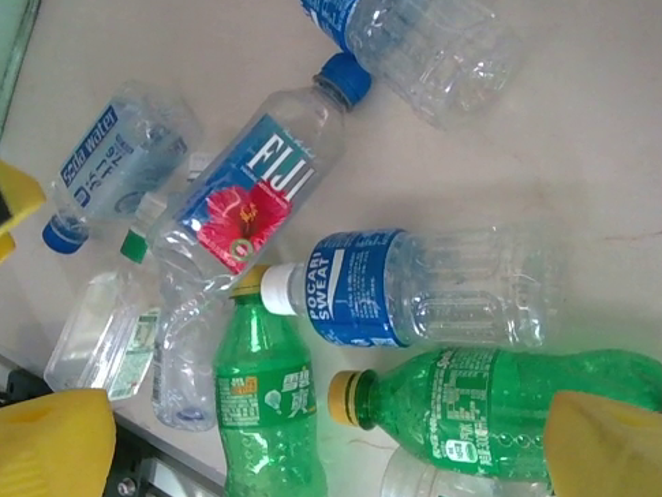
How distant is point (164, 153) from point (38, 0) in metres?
0.27

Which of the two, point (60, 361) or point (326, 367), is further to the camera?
point (60, 361)

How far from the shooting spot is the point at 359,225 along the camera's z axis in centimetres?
33.7

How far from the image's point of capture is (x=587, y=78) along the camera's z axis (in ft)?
0.89

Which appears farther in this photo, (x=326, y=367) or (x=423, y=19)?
(x=326, y=367)

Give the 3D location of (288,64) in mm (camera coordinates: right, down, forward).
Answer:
(-29, -127, 365)

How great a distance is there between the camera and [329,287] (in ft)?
0.90

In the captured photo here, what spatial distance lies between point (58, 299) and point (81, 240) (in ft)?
0.28

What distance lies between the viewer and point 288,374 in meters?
0.31

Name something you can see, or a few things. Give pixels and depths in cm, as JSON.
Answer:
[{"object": "green bottles", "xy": [504, 410], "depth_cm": 23.8}, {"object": "blue-labelled bottle", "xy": [407, 287], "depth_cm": 25.6}]

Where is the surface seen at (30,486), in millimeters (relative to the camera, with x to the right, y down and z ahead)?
(-39, 31, 70)

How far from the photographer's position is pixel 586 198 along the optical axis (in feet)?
0.89

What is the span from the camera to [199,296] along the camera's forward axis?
1.116 feet

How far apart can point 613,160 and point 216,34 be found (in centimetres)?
29.0

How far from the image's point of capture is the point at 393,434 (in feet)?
0.90

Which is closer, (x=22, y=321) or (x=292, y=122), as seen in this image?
(x=292, y=122)

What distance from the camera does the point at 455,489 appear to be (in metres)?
0.26

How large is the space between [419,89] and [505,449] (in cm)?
17.0
